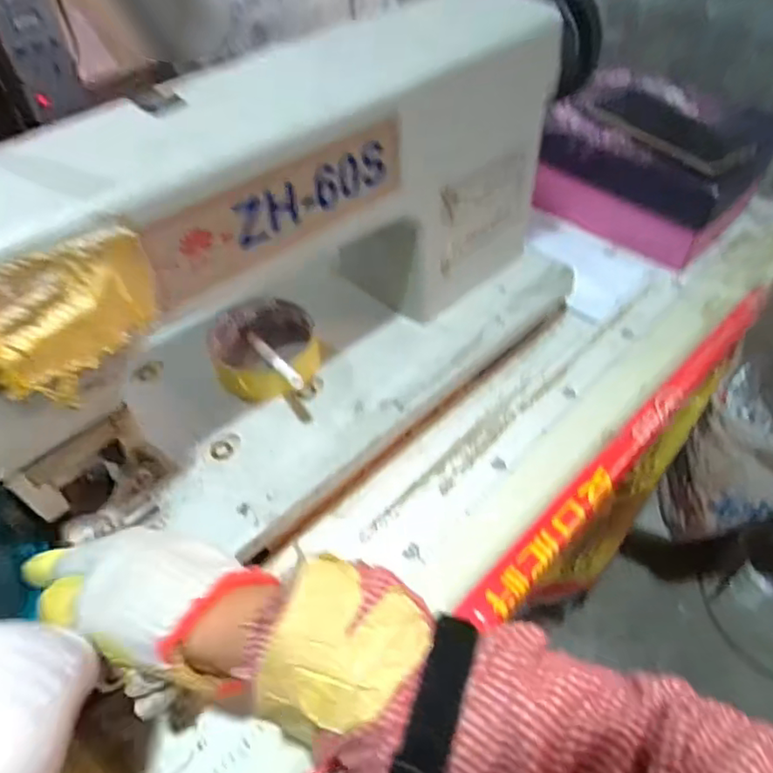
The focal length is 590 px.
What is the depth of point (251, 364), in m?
0.442
